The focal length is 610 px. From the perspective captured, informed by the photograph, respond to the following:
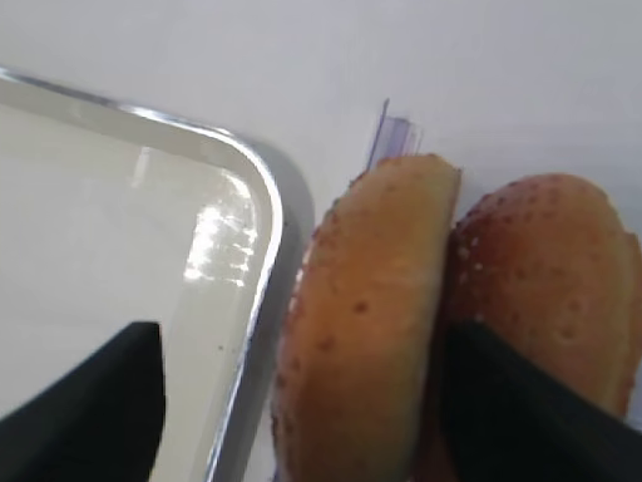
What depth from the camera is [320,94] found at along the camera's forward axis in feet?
0.70

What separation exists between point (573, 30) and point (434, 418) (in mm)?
145

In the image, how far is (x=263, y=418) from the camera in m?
0.22

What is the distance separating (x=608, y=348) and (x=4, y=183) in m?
0.20

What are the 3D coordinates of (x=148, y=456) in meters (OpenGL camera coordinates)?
(-0.031, -0.039, -0.110)

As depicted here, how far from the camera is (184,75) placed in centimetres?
21.6

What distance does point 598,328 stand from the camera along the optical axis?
0.381 feet

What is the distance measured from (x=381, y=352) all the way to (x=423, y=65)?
13.8cm

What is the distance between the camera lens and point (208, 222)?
0.21m

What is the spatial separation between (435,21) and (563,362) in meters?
0.14

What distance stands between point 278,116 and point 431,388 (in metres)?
0.12

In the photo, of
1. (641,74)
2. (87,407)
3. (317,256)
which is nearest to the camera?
(87,407)

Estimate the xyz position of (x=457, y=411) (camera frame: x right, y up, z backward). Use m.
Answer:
(0.025, -0.031, -0.114)

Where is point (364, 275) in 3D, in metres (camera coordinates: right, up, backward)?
(0.007, -0.006, -0.105)

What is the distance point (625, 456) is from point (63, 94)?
0.600ft

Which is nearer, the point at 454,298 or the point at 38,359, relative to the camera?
the point at 454,298

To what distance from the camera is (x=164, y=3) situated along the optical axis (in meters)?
0.22

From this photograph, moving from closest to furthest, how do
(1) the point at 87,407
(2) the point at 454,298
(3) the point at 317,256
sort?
1. (1) the point at 87,407
2. (3) the point at 317,256
3. (2) the point at 454,298

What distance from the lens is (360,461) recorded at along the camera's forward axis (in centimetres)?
10.1

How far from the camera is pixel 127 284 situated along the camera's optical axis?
0.711 ft

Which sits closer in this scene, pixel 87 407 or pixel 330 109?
pixel 87 407

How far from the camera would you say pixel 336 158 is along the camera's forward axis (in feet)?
0.70

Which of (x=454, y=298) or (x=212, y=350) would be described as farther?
(x=212, y=350)
